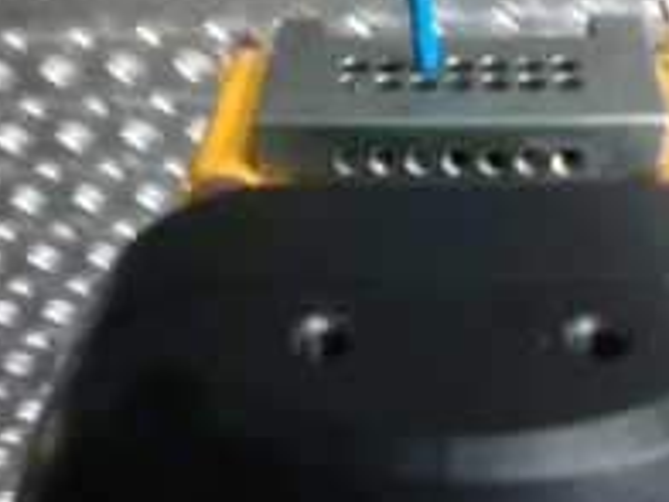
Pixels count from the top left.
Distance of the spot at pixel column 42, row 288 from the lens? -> That's 0.344 meters.
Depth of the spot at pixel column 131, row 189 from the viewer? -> Its depth is about 0.321 meters.
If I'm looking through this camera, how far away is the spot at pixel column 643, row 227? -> Estimated at 0.103 meters.
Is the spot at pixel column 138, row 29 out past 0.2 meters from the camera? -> yep
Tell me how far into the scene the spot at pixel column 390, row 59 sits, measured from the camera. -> The camera is 0.151 meters from the spot at pixel column 390, row 59.
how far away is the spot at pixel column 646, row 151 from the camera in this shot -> Estimated at 0.136 meters.
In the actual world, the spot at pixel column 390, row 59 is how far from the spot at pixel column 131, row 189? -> Roughly 0.184 meters.
